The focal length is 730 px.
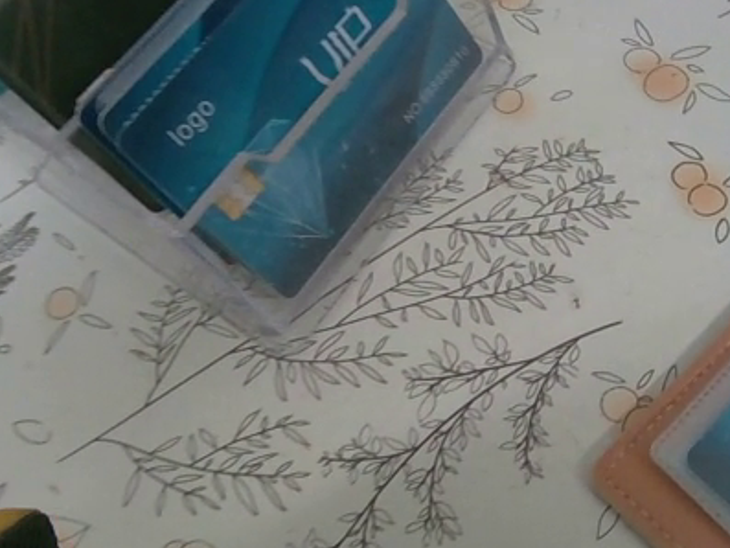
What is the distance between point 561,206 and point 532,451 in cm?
6.3

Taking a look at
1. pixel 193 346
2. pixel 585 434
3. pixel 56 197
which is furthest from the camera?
pixel 56 197

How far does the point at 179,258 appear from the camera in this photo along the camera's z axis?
0.184m

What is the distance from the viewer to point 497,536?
15.7cm

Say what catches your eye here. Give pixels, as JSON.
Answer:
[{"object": "clear plastic rack", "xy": [464, 52]}]

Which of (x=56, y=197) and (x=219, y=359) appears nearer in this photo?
(x=219, y=359)

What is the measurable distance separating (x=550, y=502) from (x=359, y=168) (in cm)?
9.0

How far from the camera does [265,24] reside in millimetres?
163

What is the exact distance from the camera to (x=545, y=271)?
17.9 centimetres

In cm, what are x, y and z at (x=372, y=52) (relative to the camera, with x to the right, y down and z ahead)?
(0.2, -5.0, 16.4)

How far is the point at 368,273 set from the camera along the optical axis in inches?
7.33

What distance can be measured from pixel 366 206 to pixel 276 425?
0.191 ft

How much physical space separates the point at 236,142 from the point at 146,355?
0.202ft

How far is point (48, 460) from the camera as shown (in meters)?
0.179

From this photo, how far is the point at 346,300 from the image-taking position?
7.26 inches

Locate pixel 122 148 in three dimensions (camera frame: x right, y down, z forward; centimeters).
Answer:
(-5.0, -2.6, 15.1)

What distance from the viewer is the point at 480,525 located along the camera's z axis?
0.159m
